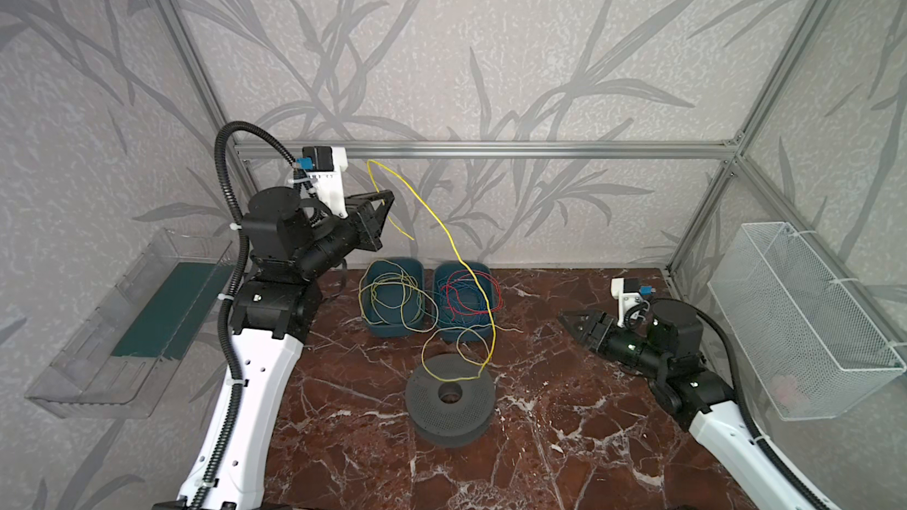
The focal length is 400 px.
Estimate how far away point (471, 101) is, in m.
0.906
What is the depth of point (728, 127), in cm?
94.5
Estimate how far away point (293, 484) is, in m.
0.837
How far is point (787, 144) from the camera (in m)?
0.864
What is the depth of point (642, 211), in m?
1.146
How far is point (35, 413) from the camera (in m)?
0.542
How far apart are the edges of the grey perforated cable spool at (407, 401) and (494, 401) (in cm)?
19.1
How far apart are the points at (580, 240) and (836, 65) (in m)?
0.632
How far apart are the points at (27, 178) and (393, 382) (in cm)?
70.7
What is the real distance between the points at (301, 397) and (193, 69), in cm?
72.5
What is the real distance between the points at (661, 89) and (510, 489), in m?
0.915
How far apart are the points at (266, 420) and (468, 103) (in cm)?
77.7
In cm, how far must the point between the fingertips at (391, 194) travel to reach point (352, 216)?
10.7
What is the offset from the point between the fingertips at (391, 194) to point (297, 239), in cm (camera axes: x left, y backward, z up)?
8.2, 15.3, -9.2
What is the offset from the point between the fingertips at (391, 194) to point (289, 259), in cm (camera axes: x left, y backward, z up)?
8.9, 15.7, -11.6
